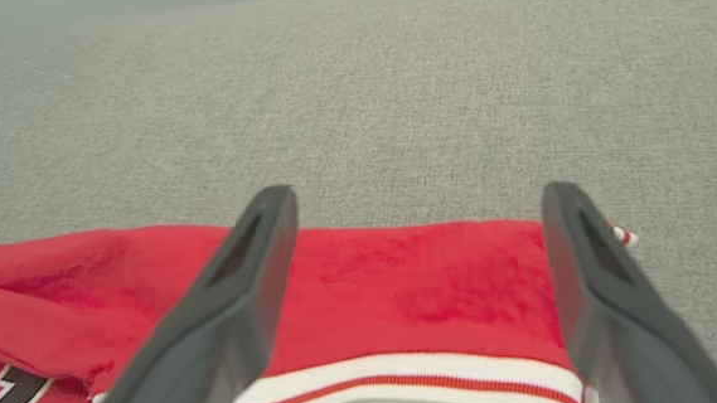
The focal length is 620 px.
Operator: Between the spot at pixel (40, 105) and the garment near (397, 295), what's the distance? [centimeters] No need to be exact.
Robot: 32 centimeters
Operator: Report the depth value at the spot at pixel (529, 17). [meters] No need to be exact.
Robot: 0.38 meters
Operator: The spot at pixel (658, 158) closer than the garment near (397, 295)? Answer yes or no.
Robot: No
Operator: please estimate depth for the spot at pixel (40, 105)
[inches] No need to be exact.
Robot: 17 inches
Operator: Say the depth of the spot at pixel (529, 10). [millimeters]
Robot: 386 millimeters
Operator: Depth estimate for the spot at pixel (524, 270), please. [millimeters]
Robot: 209 millimeters
